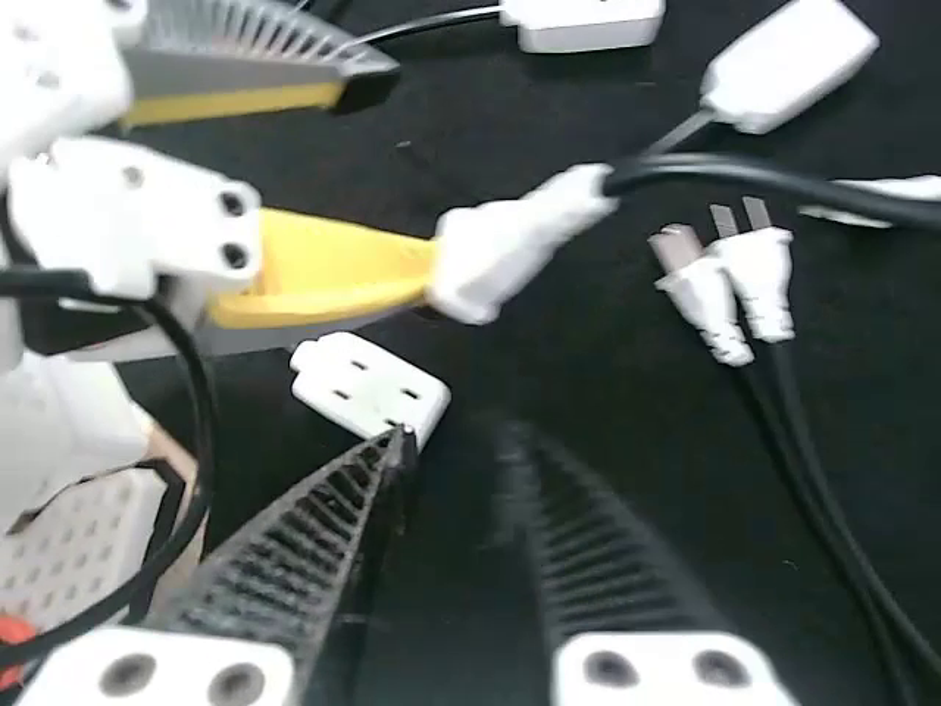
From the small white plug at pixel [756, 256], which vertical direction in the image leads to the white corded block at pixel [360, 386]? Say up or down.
Down
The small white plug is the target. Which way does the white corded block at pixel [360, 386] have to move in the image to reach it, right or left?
Right
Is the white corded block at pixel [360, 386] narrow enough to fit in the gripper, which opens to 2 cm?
No
